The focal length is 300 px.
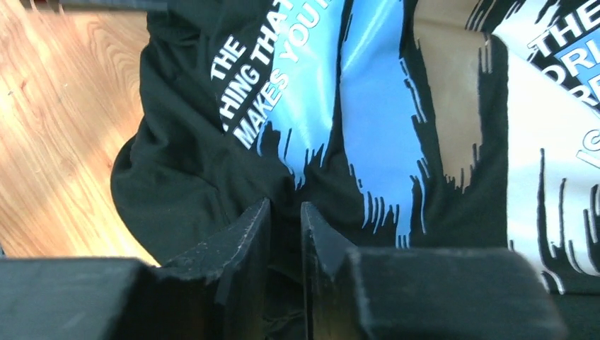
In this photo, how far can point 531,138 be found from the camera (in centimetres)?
15.4

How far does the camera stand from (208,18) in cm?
19.0

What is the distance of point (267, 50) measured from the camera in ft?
0.57

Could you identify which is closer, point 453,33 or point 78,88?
point 453,33

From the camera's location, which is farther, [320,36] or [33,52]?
[33,52]

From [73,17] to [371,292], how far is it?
0.34m

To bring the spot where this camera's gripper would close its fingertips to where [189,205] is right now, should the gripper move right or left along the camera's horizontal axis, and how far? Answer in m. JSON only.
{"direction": "left", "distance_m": 0.062}

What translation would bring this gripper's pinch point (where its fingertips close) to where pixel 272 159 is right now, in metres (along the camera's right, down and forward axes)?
(-0.008, -0.023, 0.027)

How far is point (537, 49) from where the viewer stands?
0.16m

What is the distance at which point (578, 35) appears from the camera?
149mm

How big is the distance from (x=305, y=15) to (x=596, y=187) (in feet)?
0.56

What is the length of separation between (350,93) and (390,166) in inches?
1.91

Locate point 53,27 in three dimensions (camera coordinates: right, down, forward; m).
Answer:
(-0.214, -0.124, 0.264)

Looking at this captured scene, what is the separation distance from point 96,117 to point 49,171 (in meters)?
0.06

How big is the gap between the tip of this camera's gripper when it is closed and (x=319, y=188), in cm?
3.2

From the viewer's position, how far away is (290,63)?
173mm

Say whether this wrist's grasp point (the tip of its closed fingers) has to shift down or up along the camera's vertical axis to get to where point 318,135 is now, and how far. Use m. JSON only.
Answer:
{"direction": "up", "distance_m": 0.036}

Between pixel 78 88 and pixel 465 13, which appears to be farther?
pixel 78 88

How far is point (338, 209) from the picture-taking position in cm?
17.1

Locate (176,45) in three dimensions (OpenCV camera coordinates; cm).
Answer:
(-8.2, -8.3, 20.6)

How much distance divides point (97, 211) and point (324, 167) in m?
0.17

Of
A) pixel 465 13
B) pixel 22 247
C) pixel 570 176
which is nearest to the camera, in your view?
pixel 570 176

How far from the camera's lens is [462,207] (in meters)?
0.16

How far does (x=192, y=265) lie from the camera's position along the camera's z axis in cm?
7.1

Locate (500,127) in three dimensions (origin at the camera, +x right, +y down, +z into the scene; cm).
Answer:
(10.8, -2.1, 15.9)

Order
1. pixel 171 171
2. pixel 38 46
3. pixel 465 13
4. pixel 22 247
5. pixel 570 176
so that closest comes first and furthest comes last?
pixel 570 176 → pixel 465 13 → pixel 171 171 → pixel 22 247 → pixel 38 46

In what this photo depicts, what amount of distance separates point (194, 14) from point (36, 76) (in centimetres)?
17.5
